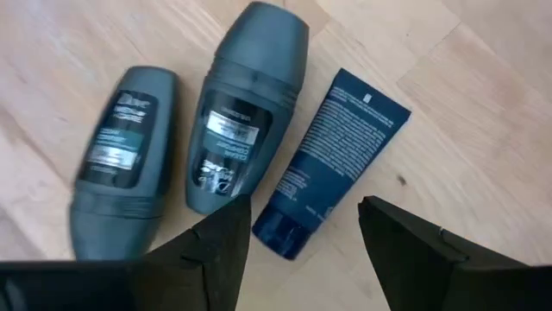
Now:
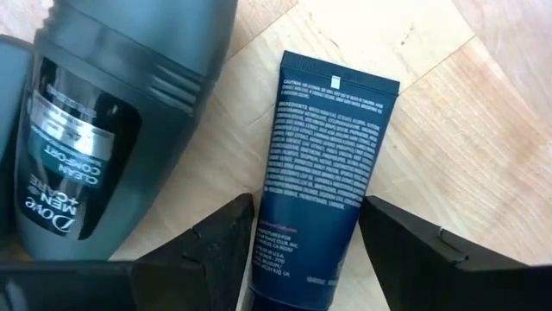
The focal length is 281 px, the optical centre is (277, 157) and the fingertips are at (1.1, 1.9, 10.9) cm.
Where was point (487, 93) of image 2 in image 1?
[476, 61]
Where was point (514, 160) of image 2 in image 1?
[504, 107]
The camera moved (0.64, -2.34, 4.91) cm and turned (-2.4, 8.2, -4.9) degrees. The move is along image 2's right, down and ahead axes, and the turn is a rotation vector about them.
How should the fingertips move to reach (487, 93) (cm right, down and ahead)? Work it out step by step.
Match in image 1: (476, 61)
Lens distortion: small
Corrected for the turn = (476, 61) rotated by (2.4, -8.2, 4.9) degrees = (430, 71)
Shift in x = 430 - 487 = -57 px
Pixels from centre = 430 - 277 = 153 px
Depth = (focal length · move right - pixels from centre · move ahead) / shift = (281 · 0.64 - 153 · 4.91) / (-57) = (179.84 - 751.23) / (-57) = -571.39 / (-57) = 10.0 cm
Right of the camera = (x - centre x) · depth / focal length = (487 - 277) · 10.0 / 281 = 7.5 cm
Down from the camera = (y - centre y) · depth / focal length = (93 - 157) · 10.0 / 281 = -2.3 cm
From the fingertips = (right, down, depth) - fingertips = (7.5, -2.3, 10.0) - (1.1, 1.9, 10.9) = (6.4, -4.2, -0.9) cm
Is that point where the fingertips would close? no
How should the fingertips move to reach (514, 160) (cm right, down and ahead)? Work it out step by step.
Match in image 1: (504, 107)
Lens distortion: small
Corrected for the turn = (504, 107) rotated by (2.4, -8.2, 4.9) degrees = (449, 116)
Shift in x = 449 - 514 = -65 px
Pixels from centre = 449 - 277 = 172 px
Depth = (focal length · move right - pixels from centre · move ahead) / shift = (281 · 0.64 - 172 · 4.91) / (-65) = (179.84 - 844.52) / (-65) = -664.68 / (-65) = 10.2 cm
Right of the camera = (x - centre x) · depth / focal length = (514 - 277) · 10.2 / 281 = 8.6 cm
Down from the camera = (y - centre y) · depth / focal length = (160 - 157) · 10.2 / 281 = 0.1 cm
From the fingertips = (right, down, depth) - fingertips = (8.6, 0.1, 10.2) - (1.1, 1.9, 10.9) = (7.5, -1.8, -0.7) cm
Is that point where the fingertips would close? no
